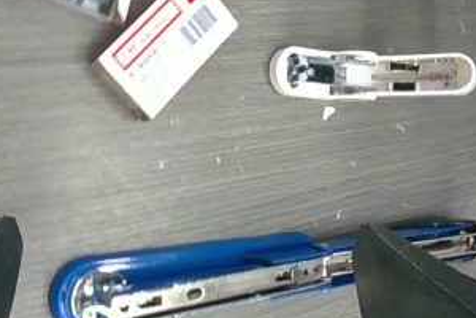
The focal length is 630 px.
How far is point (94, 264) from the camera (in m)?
0.288
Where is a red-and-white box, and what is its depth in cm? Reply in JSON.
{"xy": [153, 59], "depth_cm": 28.8}
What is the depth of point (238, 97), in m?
0.335
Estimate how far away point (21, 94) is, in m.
0.273
